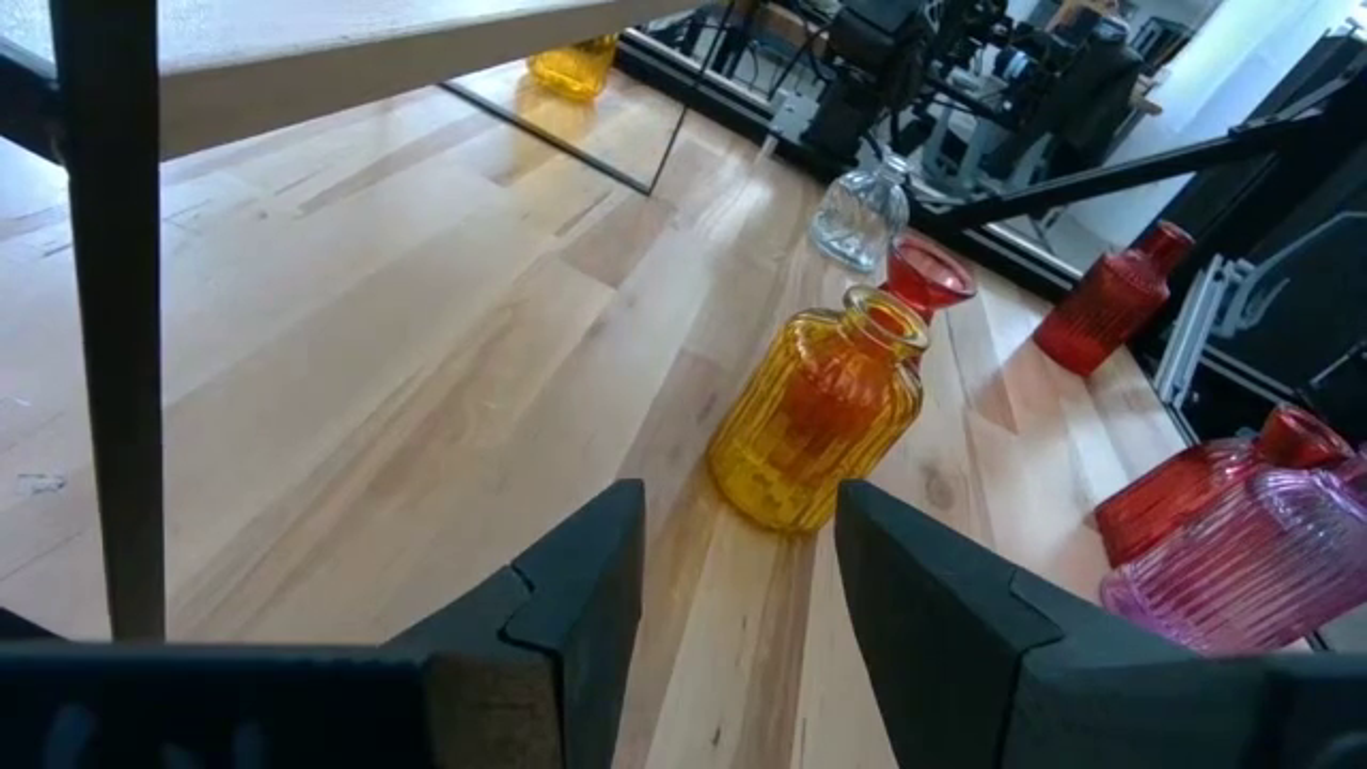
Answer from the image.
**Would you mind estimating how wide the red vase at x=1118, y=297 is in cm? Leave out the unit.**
5.7

